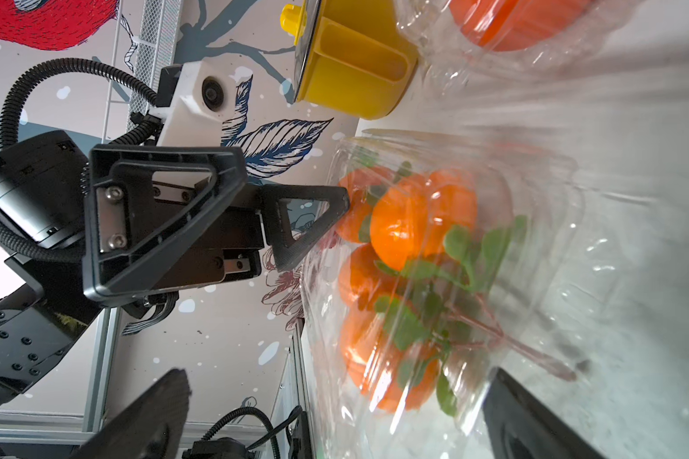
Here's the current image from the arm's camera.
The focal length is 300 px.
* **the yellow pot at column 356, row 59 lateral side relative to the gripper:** right
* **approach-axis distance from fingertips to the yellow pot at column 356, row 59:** 25.2 cm
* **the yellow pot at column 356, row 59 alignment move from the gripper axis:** 1.8 cm right, then 8.4 cm up
